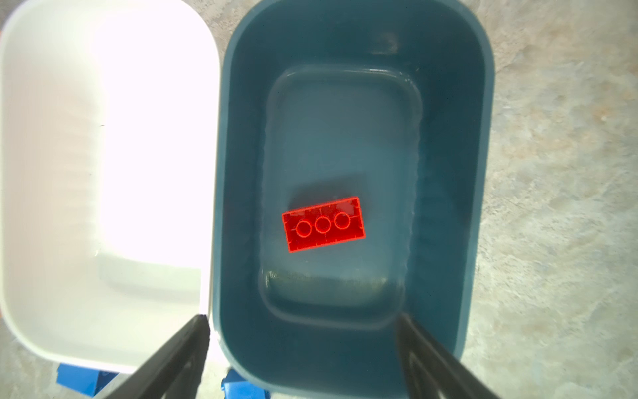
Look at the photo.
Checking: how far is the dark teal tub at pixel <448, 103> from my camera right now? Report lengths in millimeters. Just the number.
158

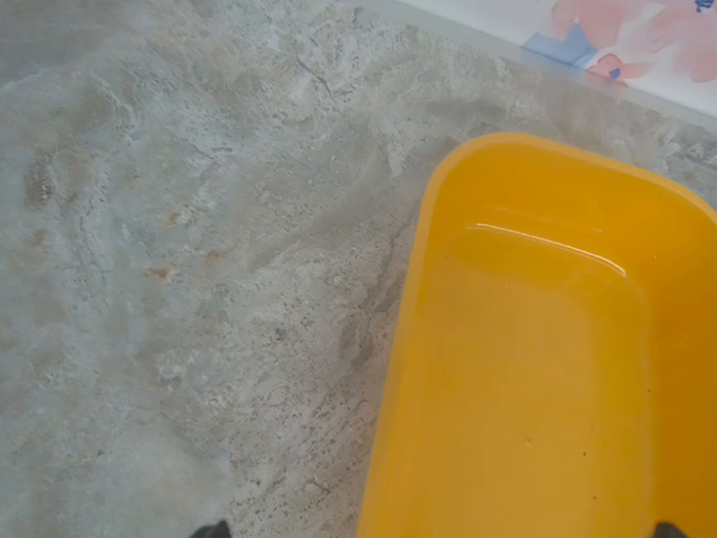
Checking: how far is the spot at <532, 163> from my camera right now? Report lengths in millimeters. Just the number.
229

